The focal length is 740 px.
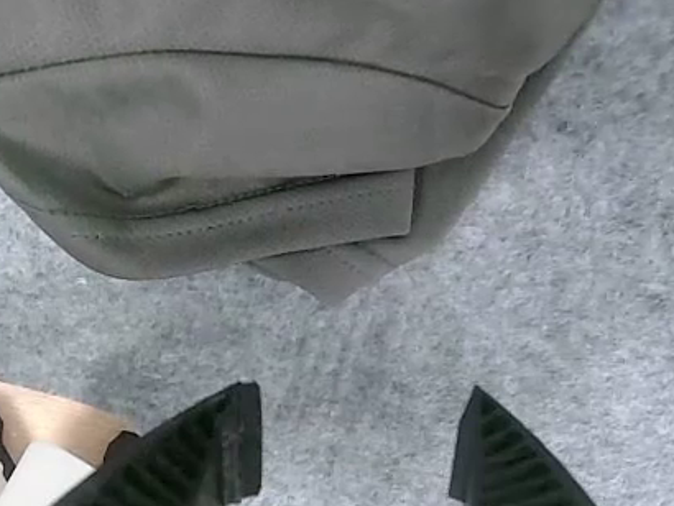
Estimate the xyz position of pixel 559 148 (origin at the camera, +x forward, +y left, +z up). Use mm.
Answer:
(201, -59, 28)

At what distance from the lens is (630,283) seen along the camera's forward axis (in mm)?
217

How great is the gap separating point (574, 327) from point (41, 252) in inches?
6.16

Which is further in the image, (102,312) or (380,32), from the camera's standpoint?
(102,312)

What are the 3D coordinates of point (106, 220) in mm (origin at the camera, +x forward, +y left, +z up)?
(197, 62, 9)

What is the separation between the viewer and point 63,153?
0.643ft

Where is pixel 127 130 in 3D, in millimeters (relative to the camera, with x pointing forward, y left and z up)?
(194, 55, 32)

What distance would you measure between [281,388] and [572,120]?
113 millimetres

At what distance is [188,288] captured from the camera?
21.3 centimetres

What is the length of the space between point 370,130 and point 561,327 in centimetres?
8.3

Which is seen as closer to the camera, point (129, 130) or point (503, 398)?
point (129, 130)

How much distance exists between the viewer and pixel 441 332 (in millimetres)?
220

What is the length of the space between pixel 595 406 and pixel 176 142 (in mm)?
149

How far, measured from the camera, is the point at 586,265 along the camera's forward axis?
0.214 m

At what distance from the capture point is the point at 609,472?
242 mm

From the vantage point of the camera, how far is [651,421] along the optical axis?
0.235 m

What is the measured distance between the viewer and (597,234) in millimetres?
210

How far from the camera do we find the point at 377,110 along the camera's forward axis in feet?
0.642

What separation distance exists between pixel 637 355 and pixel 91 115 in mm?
171

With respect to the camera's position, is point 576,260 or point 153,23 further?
point 576,260

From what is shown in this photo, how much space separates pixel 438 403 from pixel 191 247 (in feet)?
0.296
